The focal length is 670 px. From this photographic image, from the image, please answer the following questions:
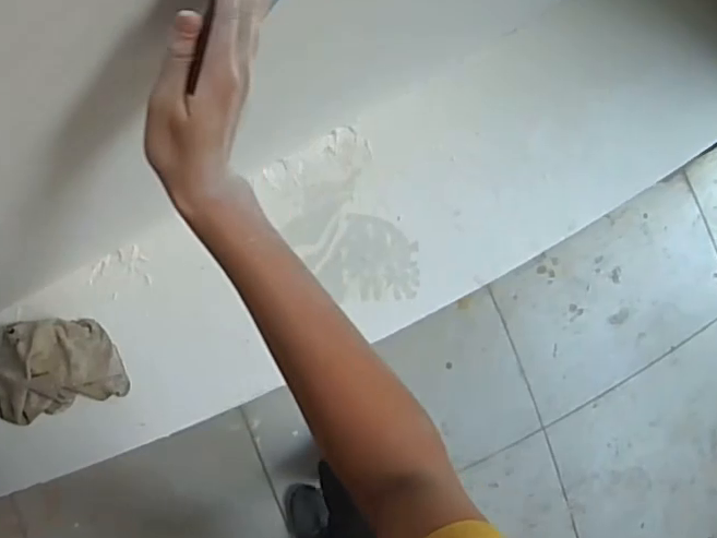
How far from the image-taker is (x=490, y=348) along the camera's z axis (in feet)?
4.750

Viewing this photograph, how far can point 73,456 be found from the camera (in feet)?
2.784

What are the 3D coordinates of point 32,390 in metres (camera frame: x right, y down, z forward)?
(-0.436, 0.175, 0.832)

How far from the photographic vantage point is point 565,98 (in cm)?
91.2

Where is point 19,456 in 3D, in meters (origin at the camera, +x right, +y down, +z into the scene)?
(-0.458, 0.273, 0.830)

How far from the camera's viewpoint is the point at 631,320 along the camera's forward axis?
1494mm

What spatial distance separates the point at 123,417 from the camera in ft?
2.815

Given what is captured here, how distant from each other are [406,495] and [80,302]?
628 millimetres

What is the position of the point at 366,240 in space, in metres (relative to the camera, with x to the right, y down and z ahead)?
(0.011, -0.037, 0.899)

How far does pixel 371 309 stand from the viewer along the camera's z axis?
894mm

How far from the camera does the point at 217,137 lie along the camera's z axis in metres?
0.392

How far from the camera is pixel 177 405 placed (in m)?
0.875

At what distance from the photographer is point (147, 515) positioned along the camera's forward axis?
1.366 m
